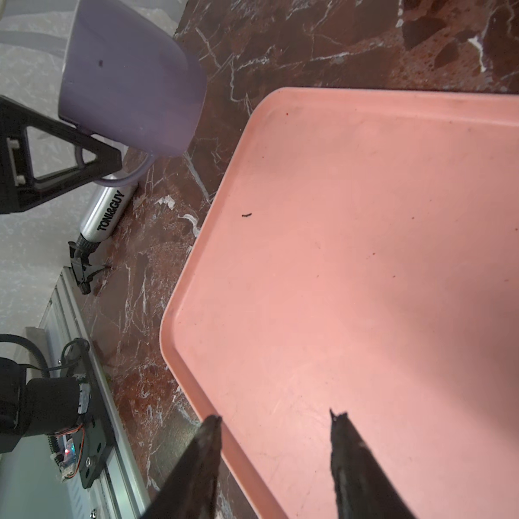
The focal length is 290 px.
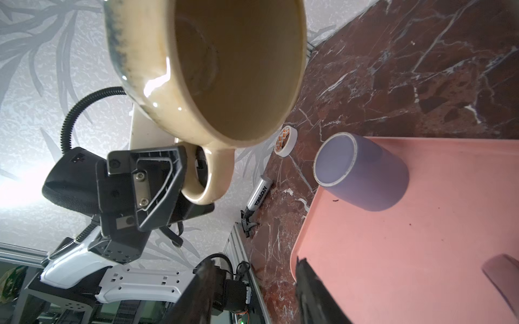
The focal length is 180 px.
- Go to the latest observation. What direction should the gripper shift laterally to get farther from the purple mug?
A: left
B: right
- A
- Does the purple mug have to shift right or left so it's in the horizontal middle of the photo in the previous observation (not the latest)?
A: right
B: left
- A
